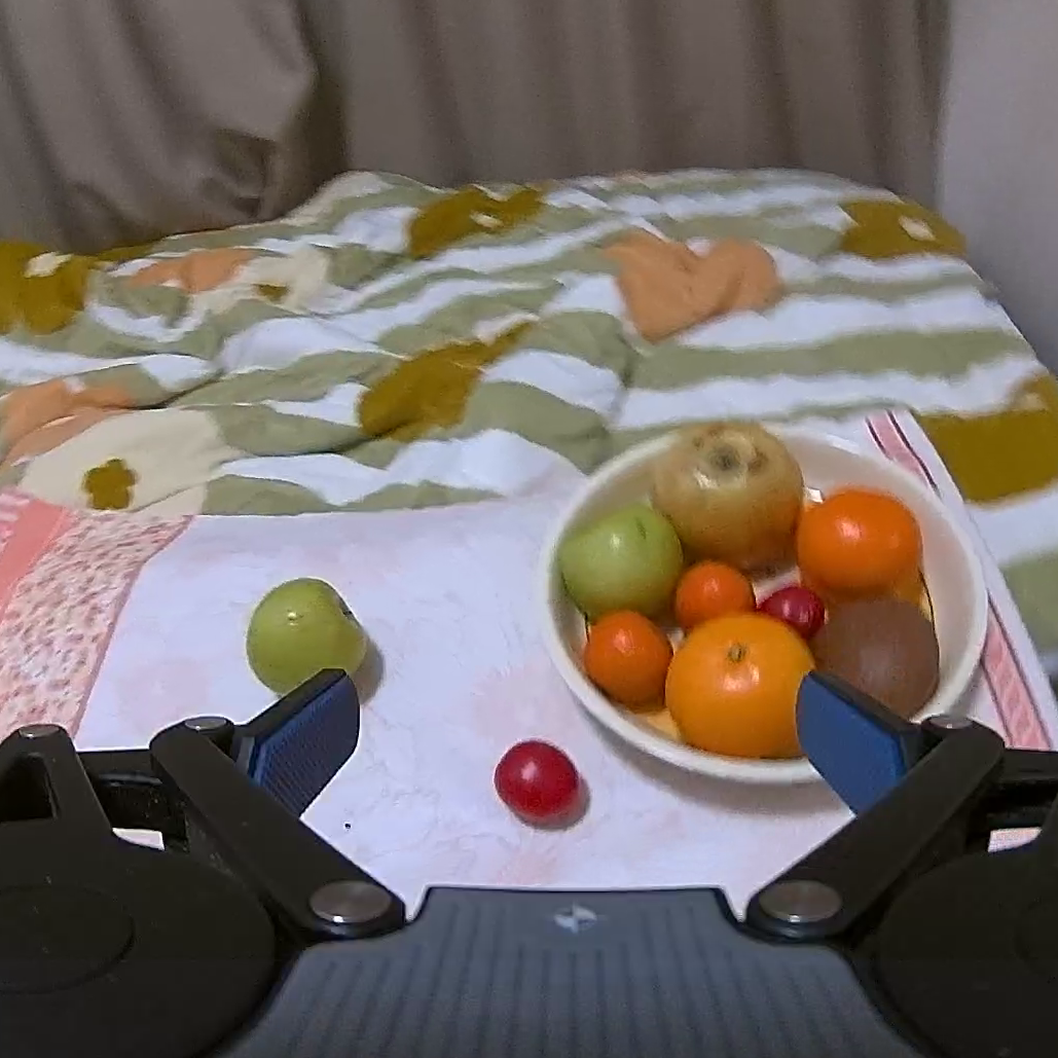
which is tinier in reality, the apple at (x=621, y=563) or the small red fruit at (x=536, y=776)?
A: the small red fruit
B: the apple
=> A
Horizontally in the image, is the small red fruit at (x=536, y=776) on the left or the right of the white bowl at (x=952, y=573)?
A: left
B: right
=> A
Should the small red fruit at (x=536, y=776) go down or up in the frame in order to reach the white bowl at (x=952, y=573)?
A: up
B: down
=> A
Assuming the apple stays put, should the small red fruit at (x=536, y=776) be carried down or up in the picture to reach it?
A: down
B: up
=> B
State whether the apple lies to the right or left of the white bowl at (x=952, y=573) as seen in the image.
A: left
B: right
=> A
